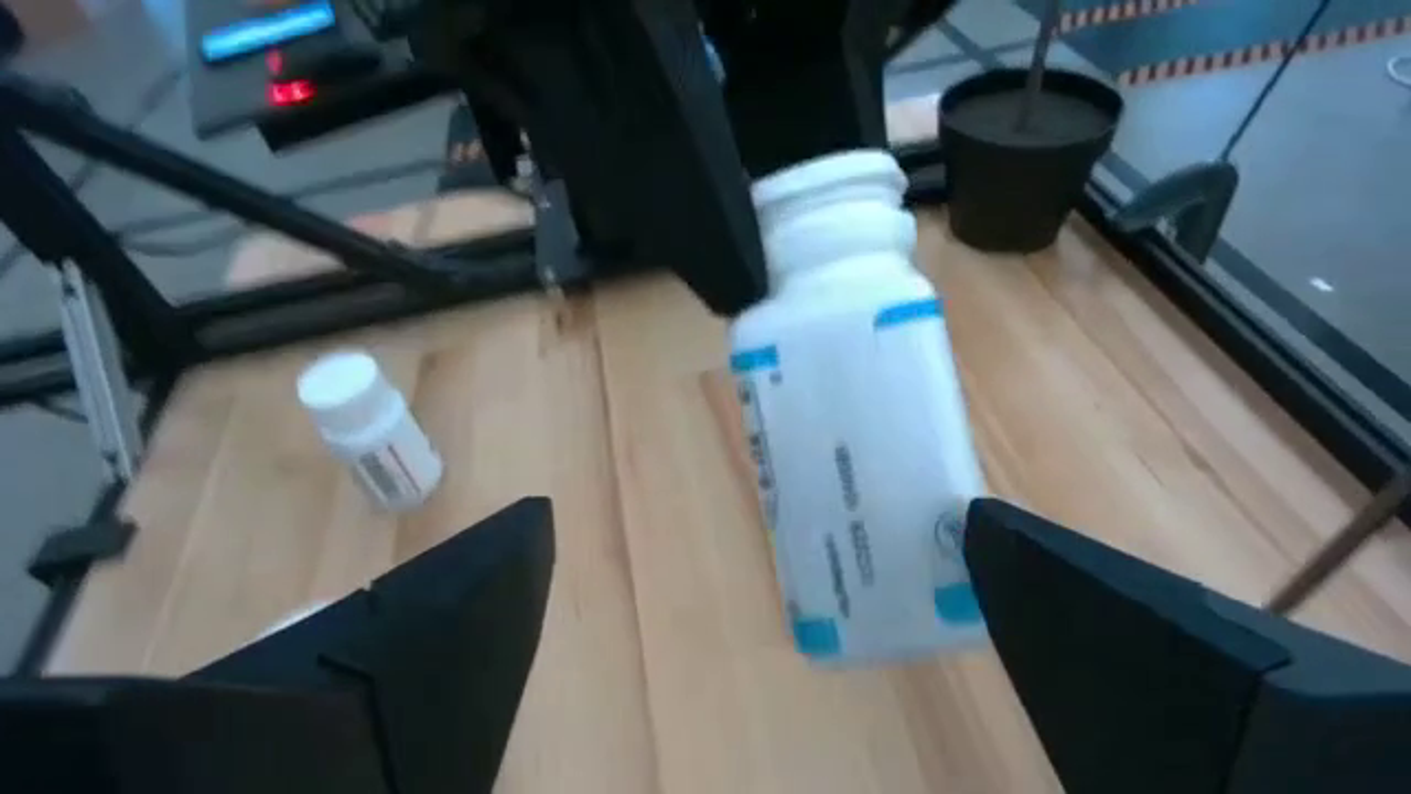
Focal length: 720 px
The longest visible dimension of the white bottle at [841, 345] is 0.083 m.
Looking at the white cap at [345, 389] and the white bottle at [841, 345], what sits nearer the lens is the white bottle.
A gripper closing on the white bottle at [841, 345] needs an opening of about 0.036 m.
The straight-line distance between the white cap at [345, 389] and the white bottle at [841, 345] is 0.343 m.
